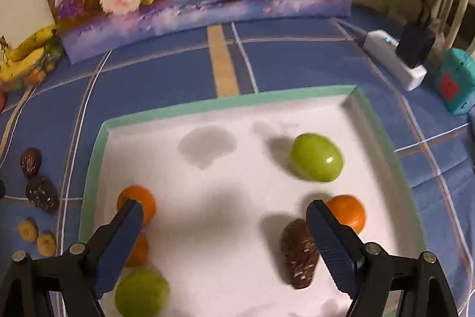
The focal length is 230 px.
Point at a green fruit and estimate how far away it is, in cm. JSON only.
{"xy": [316, 159], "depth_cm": 17.2}
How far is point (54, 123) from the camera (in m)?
0.278
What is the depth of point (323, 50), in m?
0.300
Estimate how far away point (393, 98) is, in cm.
23.2
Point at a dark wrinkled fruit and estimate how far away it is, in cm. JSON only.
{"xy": [300, 254], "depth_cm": 13.9}
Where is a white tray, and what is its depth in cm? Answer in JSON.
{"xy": [210, 161], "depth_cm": 21.8}
